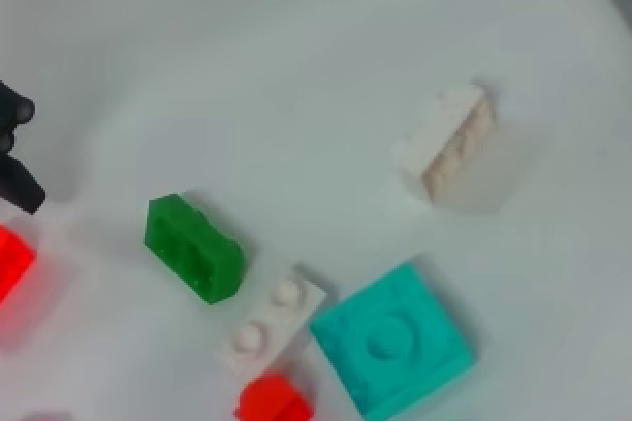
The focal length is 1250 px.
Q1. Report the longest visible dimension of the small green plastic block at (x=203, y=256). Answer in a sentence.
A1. It's 35 millimeters long.

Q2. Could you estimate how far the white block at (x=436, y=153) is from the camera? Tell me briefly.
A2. Depth: 334 millimeters.

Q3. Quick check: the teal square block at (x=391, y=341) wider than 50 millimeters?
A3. no

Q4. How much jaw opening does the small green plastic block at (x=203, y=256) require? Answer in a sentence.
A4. I'd estimate 17 millimeters.

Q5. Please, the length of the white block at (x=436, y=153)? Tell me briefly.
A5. 34 millimeters end to end.

